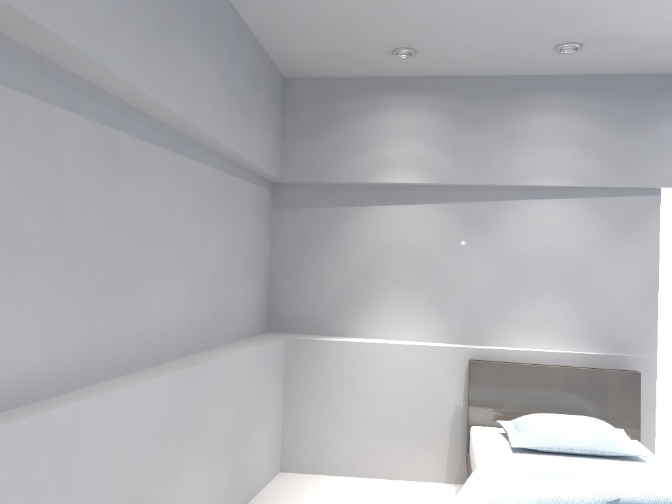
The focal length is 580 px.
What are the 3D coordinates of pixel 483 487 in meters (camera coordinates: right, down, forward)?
(0.64, 1.02, 2.52)

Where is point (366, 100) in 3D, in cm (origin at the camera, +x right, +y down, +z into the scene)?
(22, -107, 410)

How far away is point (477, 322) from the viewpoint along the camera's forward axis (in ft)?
13.1

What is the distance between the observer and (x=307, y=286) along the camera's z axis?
4.22 m

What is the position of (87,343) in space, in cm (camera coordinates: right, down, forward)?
(-91, 33, 212)

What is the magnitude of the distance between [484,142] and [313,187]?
48.9 inches

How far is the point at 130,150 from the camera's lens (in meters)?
2.36

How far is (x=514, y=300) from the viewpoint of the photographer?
13.0ft

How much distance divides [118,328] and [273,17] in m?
1.91

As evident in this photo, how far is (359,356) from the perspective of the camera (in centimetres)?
391

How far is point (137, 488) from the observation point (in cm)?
225

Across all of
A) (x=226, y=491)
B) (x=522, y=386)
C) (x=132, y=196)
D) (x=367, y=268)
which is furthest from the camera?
(x=367, y=268)

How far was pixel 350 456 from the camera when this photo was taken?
3.89 m

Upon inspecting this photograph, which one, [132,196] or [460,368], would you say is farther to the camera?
[460,368]

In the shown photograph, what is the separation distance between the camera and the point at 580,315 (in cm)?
387

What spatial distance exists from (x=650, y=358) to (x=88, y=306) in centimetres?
341

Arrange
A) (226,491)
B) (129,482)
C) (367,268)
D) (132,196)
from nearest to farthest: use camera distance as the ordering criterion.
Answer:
(129,482) → (132,196) → (226,491) → (367,268)

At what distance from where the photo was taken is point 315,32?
339 cm

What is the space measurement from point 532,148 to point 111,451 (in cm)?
314

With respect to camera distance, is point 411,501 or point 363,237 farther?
point 363,237

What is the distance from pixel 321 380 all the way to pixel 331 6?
2.32 meters

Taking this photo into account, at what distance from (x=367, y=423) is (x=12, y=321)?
2.62 meters
